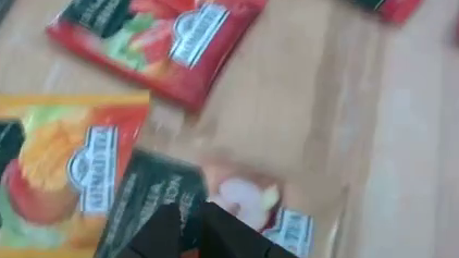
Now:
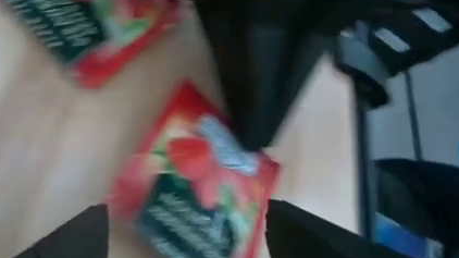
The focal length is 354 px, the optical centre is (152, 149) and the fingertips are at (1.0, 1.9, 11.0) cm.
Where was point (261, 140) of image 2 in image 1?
out of view
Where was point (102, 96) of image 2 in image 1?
[409, 29]
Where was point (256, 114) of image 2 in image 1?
out of view
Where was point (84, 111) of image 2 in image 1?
[396, 45]
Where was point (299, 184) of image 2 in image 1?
out of view
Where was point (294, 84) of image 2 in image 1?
out of view
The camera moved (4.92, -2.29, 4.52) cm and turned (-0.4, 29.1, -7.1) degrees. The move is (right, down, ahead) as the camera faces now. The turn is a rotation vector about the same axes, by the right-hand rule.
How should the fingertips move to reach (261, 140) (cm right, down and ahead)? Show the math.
Match in image 1: out of view, so can't triangulate
Depth by eye ~ 14.5 cm
Right of the camera = (x - centre x) * depth / focal length = (261 - 152) * 14.5 / 354 = 4.5 cm
Down from the camera = (y - centre y) * depth / focal length = (140 - 149) * 14.5 / 354 = -0.4 cm
From the fingertips = (right, down, depth) - fingertips = (4.5, -0.4, 14.5) - (1.0, 1.9, 11.0) = (3.5, -2.3, 3.5) cm
Would closing now pinch that exact spot? no
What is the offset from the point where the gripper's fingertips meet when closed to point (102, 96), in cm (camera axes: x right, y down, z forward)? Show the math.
Match in image 1: (409, 29)
Lens distortion: small
Without the rotation = (409, 29) rotated by (0.4, -29.1, 7.1) degrees = (205, 66)
Parallax in x = 205 - 102 = 103 px
Pixels from centre = 205 - 152 = 53 px
Depth = (focal length * move right - pixels from centre * move ahead) / parallax = (354 * 4.92 - 53 * 4.52) / 103 = (1741.68 - 239.56) / 103 = 1502.12 / 103 = 14.6 cm
Right of the camera = (x - centre x) * depth / focal length = (102 - 152) * 14.6 / 354 = -2.1 cm
Down from the camera = (y - centre y) * depth / focal length = (96 - 149) * 14.6 / 354 = -2.2 cm
From the fingertips = (right, down, depth) - fingertips = (-2.1, -2.2, 14.6) - (1.0, 1.9, 11.0) = (-3.1, -4.1, 3.6) cm
Would closing now pinch that exact spot? no
